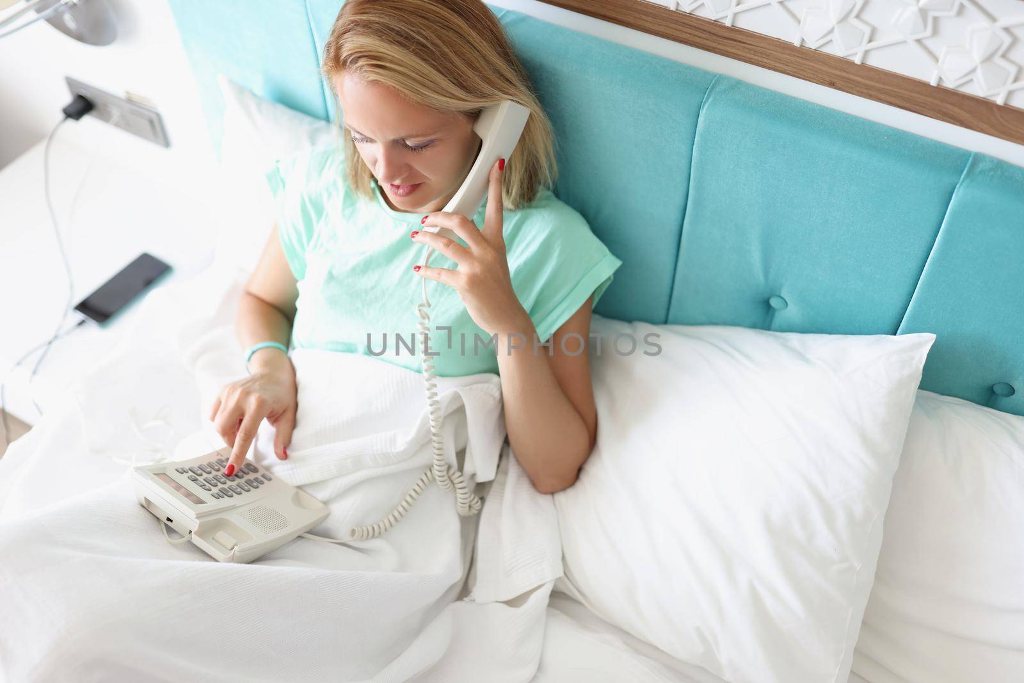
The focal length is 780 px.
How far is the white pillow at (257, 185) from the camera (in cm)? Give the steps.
Edges: (235, 82), (235, 269)
Physical size across the line of sight ≈ 34.5 cm
Apparent size = 269 − 82 = 187 px
Distance = focal length × physical size ÷ apparent size = 780 × 34.5 ÷ 187 = 143.9 cm
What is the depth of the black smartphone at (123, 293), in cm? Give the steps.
Edges: (86, 318), (161, 259)
Physical size across the line of sight ≈ 19.5 cm
Apparent size = √((161 − 86)² + (318 − 259)²) = 95 px
Distance = focal length × physical size ÷ apparent size = 780 × 19.5 ÷ 95 = 160.1 cm
